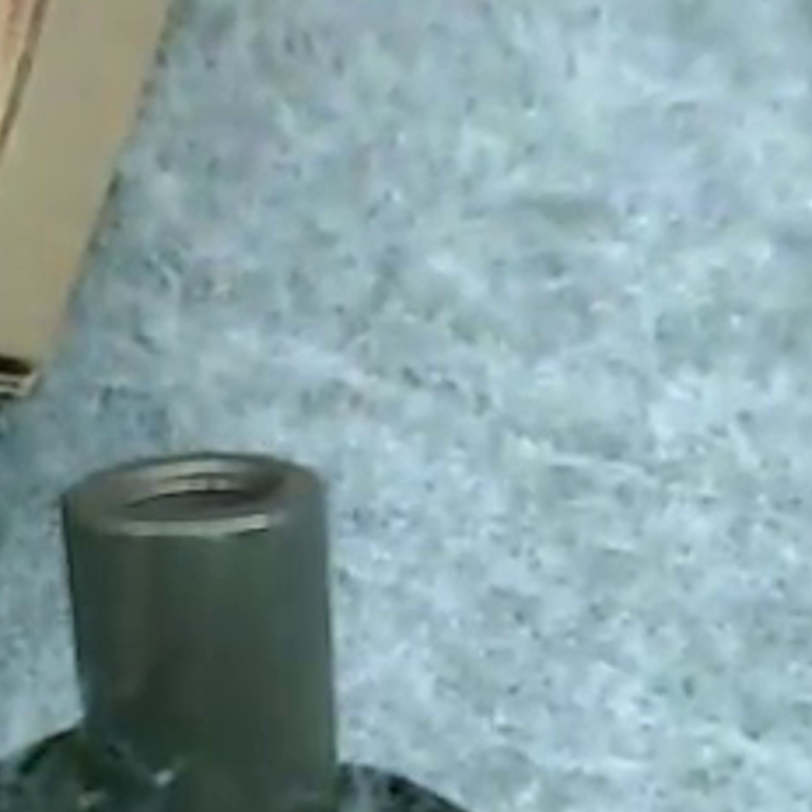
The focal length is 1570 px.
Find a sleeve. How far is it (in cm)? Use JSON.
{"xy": [201, 691], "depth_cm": 10.7}
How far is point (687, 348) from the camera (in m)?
0.152
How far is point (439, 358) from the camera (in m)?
0.154
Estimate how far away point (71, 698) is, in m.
0.153
